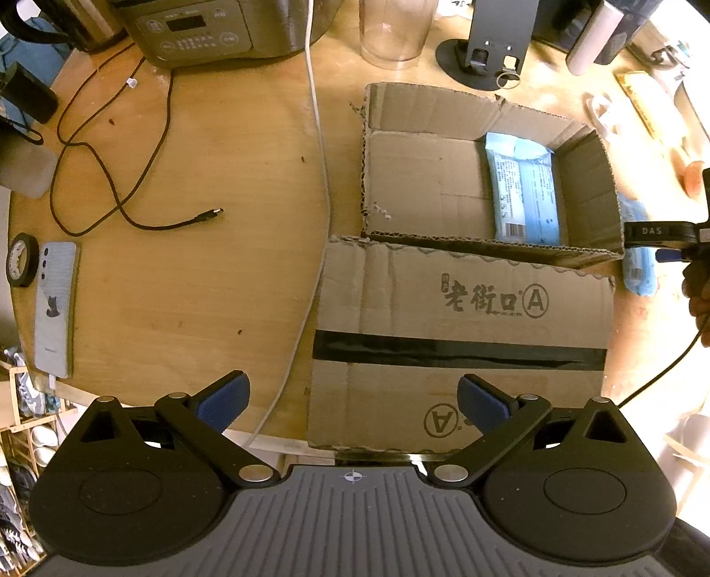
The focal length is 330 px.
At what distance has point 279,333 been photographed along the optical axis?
11.06 inches

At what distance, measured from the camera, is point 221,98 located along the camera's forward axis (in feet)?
0.956

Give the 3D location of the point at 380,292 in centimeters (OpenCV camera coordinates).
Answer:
(1.7, -0.5, 19.7)

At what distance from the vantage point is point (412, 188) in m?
0.284

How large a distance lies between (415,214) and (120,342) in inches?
12.50

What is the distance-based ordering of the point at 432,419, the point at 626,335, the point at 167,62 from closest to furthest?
the point at 432,419, the point at 167,62, the point at 626,335

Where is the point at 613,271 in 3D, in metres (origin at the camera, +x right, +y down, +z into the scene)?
(0.301, -0.033, 0.291)

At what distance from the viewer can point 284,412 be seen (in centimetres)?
27.7

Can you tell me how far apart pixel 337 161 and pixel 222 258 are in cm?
13.9

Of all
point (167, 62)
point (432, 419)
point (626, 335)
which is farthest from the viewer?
point (626, 335)

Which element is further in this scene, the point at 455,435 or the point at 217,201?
the point at 217,201

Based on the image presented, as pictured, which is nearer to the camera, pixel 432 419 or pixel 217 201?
pixel 432 419

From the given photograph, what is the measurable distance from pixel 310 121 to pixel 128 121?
232 millimetres

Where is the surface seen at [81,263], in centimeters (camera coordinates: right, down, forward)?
(-30.4, -4.2, 27.9)

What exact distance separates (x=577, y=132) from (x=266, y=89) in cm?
32.1

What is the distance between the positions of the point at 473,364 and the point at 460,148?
21.2 centimetres

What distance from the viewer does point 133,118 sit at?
28.8 centimetres

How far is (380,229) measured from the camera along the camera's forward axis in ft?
0.923

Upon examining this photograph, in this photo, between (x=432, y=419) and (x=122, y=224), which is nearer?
(x=432, y=419)

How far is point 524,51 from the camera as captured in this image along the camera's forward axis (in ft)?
0.756

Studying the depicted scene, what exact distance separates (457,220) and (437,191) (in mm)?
33

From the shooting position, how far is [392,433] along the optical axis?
0.632ft

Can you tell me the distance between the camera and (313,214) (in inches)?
11.29
